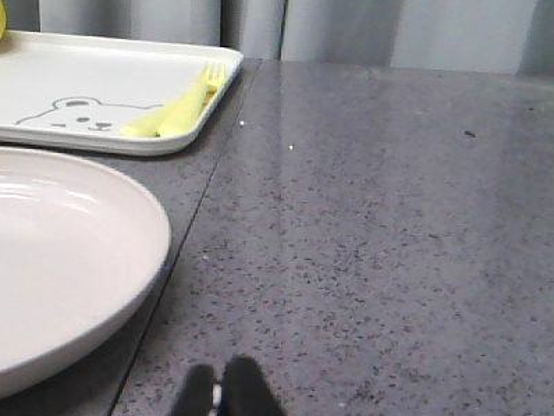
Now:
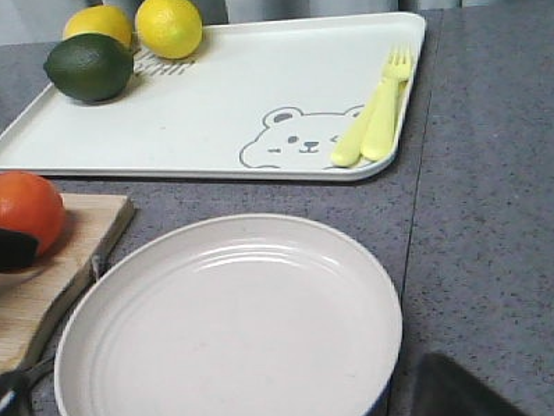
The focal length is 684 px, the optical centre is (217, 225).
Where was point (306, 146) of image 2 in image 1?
[98, 126]
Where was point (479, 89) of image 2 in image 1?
[289, 110]
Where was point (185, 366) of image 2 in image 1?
out of view
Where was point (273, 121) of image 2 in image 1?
[64, 105]
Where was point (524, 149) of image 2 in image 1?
[329, 152]
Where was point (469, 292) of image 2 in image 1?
[258, 254]
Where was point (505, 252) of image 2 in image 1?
[302, 224]
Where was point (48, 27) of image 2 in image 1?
out of view
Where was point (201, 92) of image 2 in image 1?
out of view
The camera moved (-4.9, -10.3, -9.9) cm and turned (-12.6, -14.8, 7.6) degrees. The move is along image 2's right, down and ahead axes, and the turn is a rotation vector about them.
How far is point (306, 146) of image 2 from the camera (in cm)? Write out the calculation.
Same point in image 1: (98, 126)
Lens distortion: small
Without the rotation = (98, 126) rotated by (12.6, 14.8, -7.6) degrees = (252, -27)
Disparity in y = -27 - 146 = -173 px
Pixels from centre = -27 - 225 = -252 px
Depth = (focal length · move down - pixels from centre · move ahead) / disparity = (684 · (-10.3) - (-252) · (-9.9)) / (-173) = (-7045.2 - 2494.8) / (-173) = -9540 / (-173) = 55.1 cm
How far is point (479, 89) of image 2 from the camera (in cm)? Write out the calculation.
Same point in image 1: (289, 110)
Lens distortion: small
Without the rotation = (289, 110) rotated by (12.6, 14.8, -7.6) degrees = (459, -89)
Disparity in y = -89 - 89 = -178 px
Pixels from centre = -89 - 225 = -314 px
Depth = (focal length · move down - pixels from centre · move ahead) / disparity = (684 · (-10.3) - (-314) · (-9.9)) / (-178) = (-7045.2 - 3108.6) / (-178) = -10153.8 / (-178) = 57.0 cm
